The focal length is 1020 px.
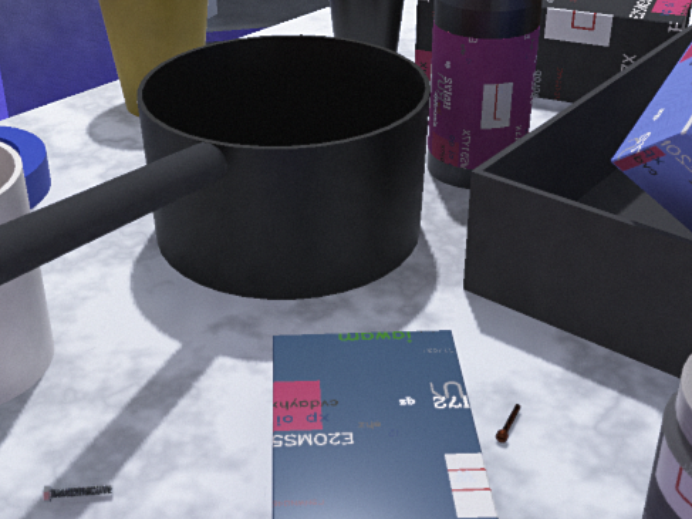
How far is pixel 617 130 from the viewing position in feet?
2.22

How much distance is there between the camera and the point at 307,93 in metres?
0.68

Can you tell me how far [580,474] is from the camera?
45.8cm

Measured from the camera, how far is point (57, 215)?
0.42 m

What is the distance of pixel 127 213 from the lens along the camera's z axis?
0.46 meters

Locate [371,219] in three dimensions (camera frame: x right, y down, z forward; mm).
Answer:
(14, -22, 562)

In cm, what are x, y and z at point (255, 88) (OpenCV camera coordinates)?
(-6.0, -11.3, 67.5)

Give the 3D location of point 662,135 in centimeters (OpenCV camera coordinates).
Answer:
(14.5, -5.6, 47.0)

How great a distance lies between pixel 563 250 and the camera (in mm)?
526

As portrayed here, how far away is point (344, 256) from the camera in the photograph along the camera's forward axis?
56.5 cm

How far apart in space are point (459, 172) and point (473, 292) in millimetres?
126

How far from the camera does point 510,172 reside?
571mm

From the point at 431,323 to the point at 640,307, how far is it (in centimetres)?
10.8

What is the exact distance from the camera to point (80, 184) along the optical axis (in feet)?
2.26
